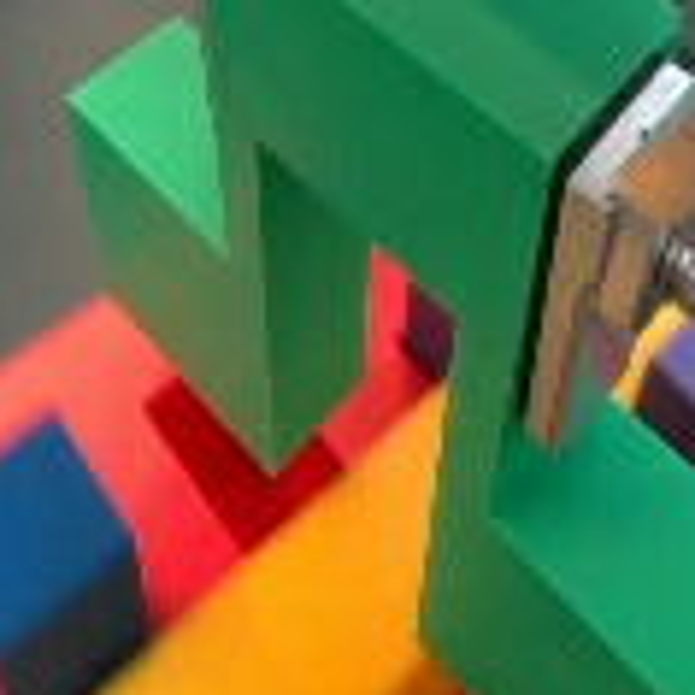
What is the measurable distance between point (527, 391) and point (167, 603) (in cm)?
12.1

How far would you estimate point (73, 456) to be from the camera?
17.5 centimetres

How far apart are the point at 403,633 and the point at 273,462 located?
3.8cm

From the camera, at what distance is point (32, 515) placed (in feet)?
0.551

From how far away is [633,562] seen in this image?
14.0 cm

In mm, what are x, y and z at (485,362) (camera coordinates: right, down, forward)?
(19, 2, 126)

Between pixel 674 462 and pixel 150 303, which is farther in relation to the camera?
pixel 150 303

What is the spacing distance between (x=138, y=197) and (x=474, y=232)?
8.9cm

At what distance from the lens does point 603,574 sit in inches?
5.47

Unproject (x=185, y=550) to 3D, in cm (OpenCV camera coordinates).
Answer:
(-4.1, 3.9, 23.0)

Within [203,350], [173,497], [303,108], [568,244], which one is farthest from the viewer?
[173,497]

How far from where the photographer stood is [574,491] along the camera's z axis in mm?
147

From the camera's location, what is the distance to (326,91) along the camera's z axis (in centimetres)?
12.7

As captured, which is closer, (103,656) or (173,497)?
(103,656)

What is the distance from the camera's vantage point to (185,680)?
182 mm

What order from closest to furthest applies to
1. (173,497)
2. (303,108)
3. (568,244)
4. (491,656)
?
(568,244)
(303,108)
(491,656)
(173,497)

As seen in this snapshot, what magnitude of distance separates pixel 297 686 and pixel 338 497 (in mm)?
36

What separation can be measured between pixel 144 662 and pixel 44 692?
2.1 cm

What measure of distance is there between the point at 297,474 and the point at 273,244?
11.8cm

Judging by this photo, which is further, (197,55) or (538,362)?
(197,55)

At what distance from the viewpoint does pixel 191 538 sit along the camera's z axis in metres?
0.232

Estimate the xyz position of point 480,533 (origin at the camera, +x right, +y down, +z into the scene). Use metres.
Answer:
(0.021, 0.022, 0.146)

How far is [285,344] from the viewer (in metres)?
0.176
